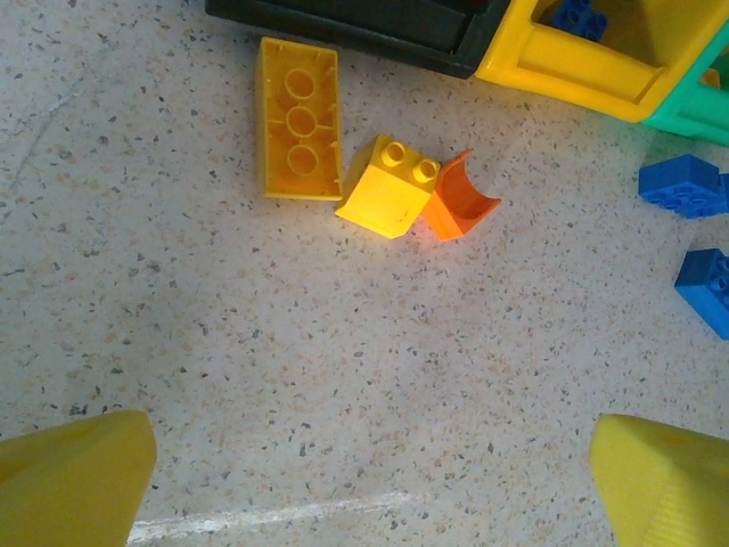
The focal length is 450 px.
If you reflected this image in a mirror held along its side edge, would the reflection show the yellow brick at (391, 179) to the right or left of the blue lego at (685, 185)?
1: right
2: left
1: right
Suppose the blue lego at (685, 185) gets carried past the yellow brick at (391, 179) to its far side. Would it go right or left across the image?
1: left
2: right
1: left
